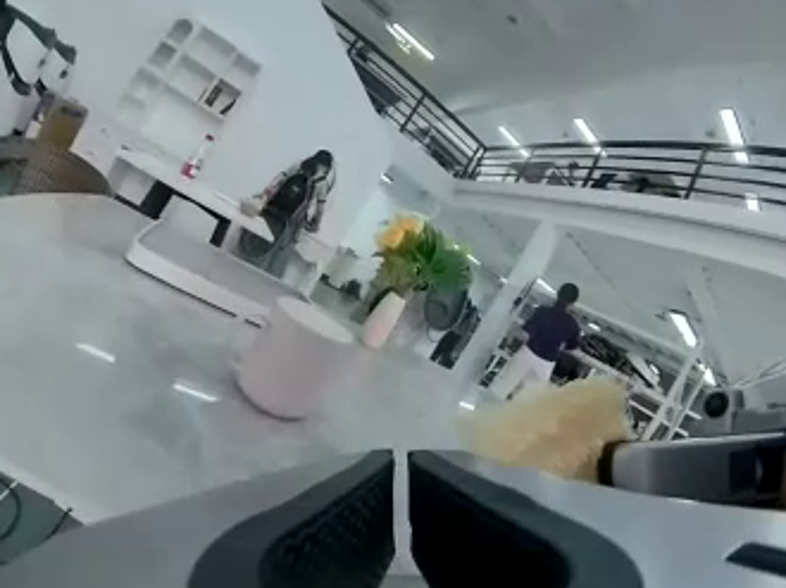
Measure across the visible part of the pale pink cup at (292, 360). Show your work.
Actual size ≈ 8.3 cm
Opposite edges: (257, 332), (328, 389)
Size in the image = √((328 − 257)² + (389 − 332)²) = 91 px
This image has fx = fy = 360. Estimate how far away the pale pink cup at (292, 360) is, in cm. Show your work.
Distance from the camera = focal length × actual size / size in the image = 360 × 8.3 / 91 = 32.8 cm
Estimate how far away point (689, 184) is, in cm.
292.3
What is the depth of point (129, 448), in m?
0.172
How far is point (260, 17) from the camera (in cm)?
284.5
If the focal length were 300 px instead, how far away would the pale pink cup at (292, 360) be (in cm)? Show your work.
Distance from the camera = focal length × actual size / size in the image = 300 × 8.3 / 91 = 27.4 cm
